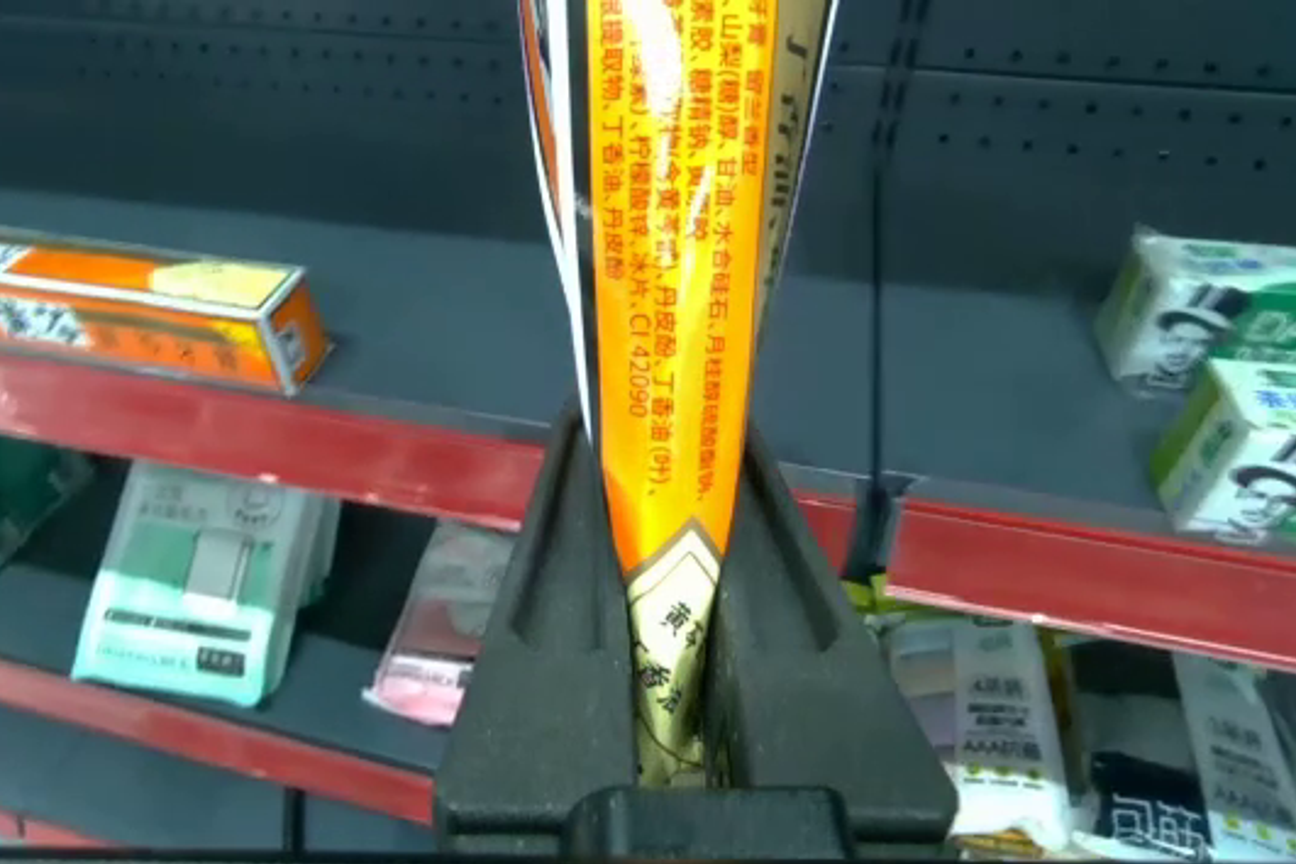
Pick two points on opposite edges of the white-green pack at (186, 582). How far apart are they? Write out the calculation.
Real size ≈ 18.6 cm
Opposite edges: (100, 568), (300, 602)
Size in pixels = √((300 - 100)² + (602 - 568)²) = 203 px
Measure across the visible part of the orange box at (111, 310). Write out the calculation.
Real size ≈ 5.5 cm
Opposite edges: (103, 360), (122, 244)
Size in pixels = √((122 - 103)² + (360 - 244)²) = 118 px
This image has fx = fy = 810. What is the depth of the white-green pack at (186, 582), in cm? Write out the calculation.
Distance from the camera = focal length · real size / size in pixels = 810 · 18.6 / 203 = 74.2 cm
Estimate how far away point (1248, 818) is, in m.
0.51
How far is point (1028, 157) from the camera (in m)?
0.49
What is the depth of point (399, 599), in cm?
77.4
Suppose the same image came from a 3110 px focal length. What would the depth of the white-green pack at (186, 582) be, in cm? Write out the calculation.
Distance from the camera = focal length · real size / size in pixels = 3110 · 18.6 / 203 = 285.0 cm
